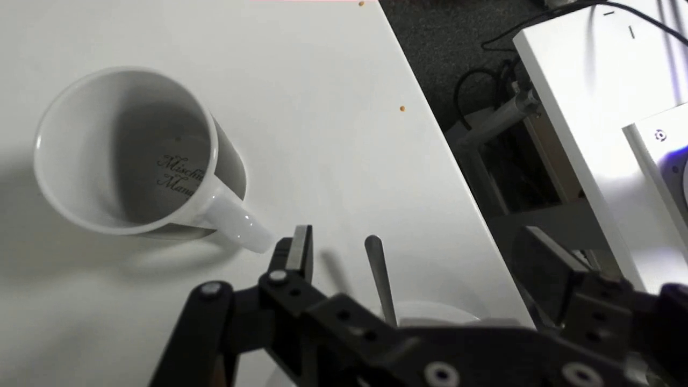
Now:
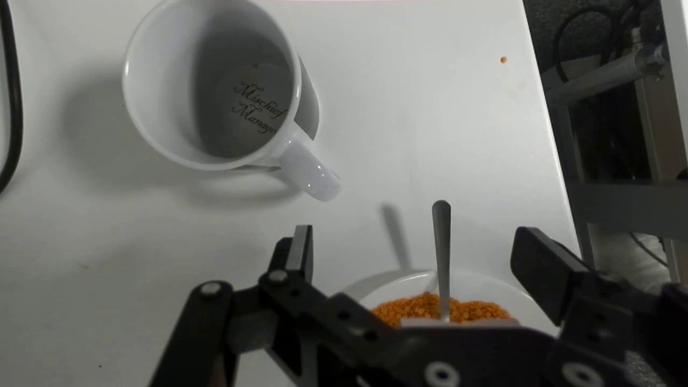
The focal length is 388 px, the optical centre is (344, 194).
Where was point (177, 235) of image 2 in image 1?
[107, 321]
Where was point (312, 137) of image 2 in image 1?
[240, 197]
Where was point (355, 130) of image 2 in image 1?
[281, 186]
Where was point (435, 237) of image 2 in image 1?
[373, 273]
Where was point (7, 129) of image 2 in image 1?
out of view
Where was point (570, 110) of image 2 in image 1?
[481, 154]
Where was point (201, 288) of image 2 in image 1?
on the gripper
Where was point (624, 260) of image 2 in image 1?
hidden
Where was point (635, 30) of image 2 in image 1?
[514, 83]
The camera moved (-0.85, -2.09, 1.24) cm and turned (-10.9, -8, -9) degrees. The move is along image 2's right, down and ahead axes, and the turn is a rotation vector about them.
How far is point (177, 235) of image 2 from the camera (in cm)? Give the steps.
In image 1: (107, 321)
Lens distortion: small
Corrected for the turn = (107, 321) rotated by (10.9, 8, 9) degrees = (173, 207)
Disparity in y = 207 − 235 = -28 px
Pixels from centre = 207 − 194 = 13 px
Depth = (focal length × move down − pixels from centre × move ahead) / disparity = (388 × (-2.09) − 13 × 1.24) / (-28) = (-810.92 − 16.12) / (-28) = -827.04 / (-28) = 29.5 cm
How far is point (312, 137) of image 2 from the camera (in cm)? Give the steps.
In image 1: (240, 197)
Lens distortion: small
Corrected for the turn = (240, 197) rotated by (10.9, 8, 9) degrees = (301, 111)
Disparity in y = 111 − 137 = -26 px
Pixels from centre = 111 − 194 = -83 px
Depth = (focal length × move down − pixels from centre × move ahead) / disparity = (388 × (-2.09) − (-83) × 1.24) / (-26) = (-810.92 − (-102.92)) / (-26) = -708 / (-26) = 27.2 cm
